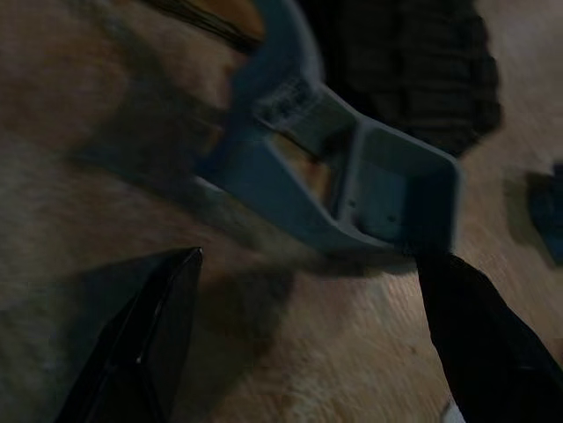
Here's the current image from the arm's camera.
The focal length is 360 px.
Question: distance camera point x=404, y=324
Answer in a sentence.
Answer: I'd say 13.9 cm.

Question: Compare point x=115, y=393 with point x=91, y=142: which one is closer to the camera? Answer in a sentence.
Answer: Point x=115, y=393 is in front.

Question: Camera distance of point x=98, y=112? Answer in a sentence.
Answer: The depth is 11.6 cm.

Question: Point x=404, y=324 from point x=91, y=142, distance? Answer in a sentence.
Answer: The distance is about 12.8 cm.

